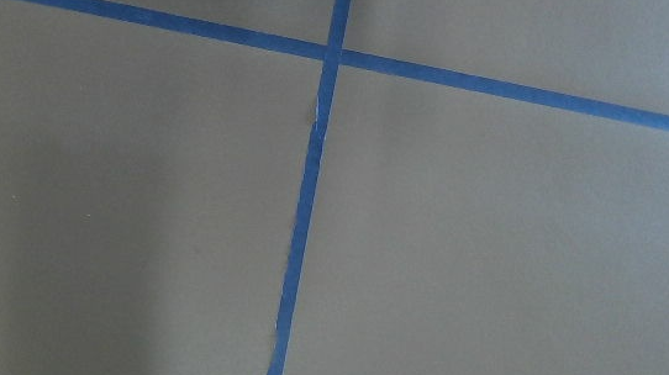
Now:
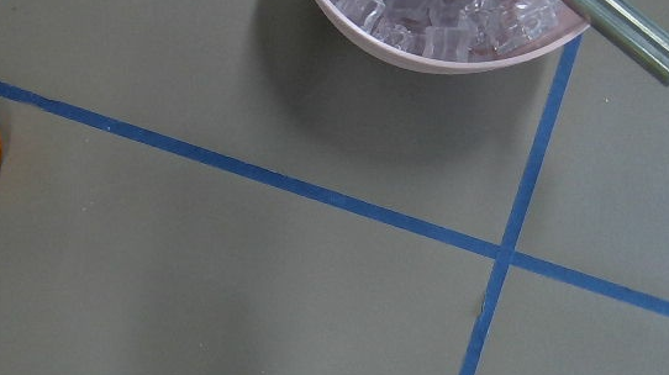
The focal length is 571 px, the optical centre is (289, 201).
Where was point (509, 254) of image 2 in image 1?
[337, 53]
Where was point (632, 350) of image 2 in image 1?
[473, 137]
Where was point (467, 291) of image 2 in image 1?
[298, 99]
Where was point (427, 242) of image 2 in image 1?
[249, 51]
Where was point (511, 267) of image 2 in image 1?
[341, 66]
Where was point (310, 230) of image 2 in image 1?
[118, 53]
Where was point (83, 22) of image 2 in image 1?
out of view
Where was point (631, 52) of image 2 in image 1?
out of view
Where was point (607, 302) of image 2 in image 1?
[444, 91]
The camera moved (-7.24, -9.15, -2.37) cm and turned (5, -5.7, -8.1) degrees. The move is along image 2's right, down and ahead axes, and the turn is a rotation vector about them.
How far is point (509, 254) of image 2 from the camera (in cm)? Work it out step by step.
Match in image 1: (337, 53)
Lens distortion: small
Without the rotation = (337, 53) rotated by (-5, 5.7, 8.1) degrees = (410, 115)
Shift in y = 115 - 254 = -139 px
Pixels from centre = 115 - 201 = -86 px
Depth = (focal length * move down - pixels from centre * move ahead) / shift = (571 * (-9.15) - (-86) * (-2.37)) / (-139) = (-5224.65 - 203.82) / (-139) = -5428.47 / (-139) = 39.1 cm
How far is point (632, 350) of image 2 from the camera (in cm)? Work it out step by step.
Match in image 1: (473, 137)
Lens distortion: small
Without the rotation = (473, 137) rotated by (-5, 5.7, 8.1) degrees = (541, 217)
Shift in y = 217 - 350 = -133 px
Pixels from centre = 217 - 201 = 16 px
Depth = (focal length * move down - pixels from centre * move ahead) / shift = (571 * (-9.15) - 16 * (-2.37)) / (-133) = (-5224.65 - (-37.92)) / (-133) = -5186.73 / (-133) = 39.0 cm
